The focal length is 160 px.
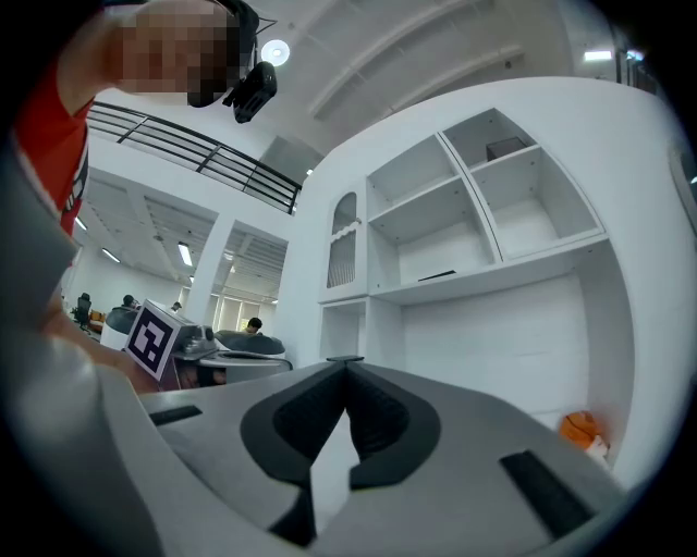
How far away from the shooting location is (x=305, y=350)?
114.0 centimetres

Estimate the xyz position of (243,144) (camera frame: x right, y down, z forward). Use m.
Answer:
(-1.908, -2.401, 2.149)

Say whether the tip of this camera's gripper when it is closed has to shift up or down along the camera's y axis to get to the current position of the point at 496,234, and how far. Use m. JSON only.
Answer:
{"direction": "up", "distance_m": 0.156}

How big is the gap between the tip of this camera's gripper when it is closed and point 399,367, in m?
0.59

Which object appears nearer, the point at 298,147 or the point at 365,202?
the point at 365,202

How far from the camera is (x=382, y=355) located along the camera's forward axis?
53.1cm

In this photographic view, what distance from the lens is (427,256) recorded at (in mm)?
669

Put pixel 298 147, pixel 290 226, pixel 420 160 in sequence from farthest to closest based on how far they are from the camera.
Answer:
pixel 298 147 → pixel 290 226 → pixel 420 160

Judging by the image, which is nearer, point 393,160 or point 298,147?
point 393,160

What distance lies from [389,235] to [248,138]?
3.53 metres

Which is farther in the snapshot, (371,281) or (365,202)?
(365,202)

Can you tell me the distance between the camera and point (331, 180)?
174.3cm

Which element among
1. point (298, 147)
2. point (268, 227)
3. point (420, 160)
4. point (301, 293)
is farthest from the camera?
point (298, 147)

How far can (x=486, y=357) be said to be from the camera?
1.359 feet

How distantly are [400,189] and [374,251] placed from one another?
1.508 feet

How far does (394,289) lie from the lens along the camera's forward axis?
1.597ft

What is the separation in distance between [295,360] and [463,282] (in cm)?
127.9

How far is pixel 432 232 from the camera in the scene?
2.205 feet

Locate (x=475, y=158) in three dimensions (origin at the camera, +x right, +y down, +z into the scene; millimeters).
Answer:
(580, -555, 549)

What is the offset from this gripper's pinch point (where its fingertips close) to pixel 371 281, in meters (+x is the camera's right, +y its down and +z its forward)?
(0.084, -0.041, 0.468)

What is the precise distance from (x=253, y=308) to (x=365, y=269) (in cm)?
554.9

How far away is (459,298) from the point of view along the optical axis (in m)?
0.54

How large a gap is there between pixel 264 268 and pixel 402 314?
10.209 feet

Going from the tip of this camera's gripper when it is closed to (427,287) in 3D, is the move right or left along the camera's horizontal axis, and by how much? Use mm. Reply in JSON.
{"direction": "right", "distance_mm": 228}

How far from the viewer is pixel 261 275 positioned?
344.9 centimetres

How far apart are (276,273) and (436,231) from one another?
128.61 inches

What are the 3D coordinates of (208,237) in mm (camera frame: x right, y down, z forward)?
(-1552, -442, 1453)
